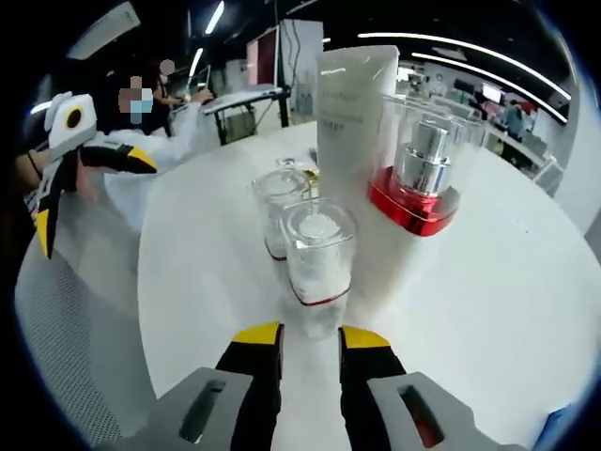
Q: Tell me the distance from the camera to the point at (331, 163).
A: 11.0 cm
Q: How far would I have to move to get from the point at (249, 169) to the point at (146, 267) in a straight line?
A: 26.7 cm
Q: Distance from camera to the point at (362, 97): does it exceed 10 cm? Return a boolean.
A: False
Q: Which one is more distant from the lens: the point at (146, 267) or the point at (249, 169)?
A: The point at (249, 169)
